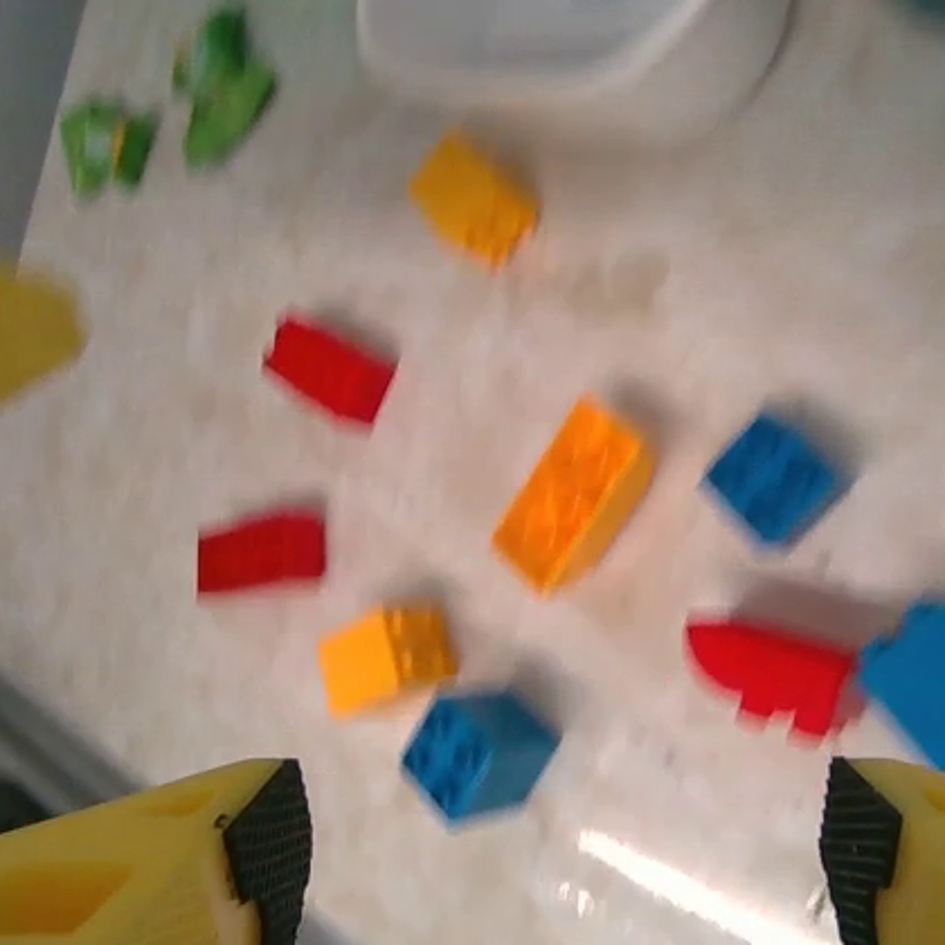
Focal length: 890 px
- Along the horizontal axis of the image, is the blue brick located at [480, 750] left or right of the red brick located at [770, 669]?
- Left.
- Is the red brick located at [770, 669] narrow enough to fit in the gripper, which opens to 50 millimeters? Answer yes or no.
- Yes.
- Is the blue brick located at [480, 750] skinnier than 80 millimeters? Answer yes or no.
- Yes.
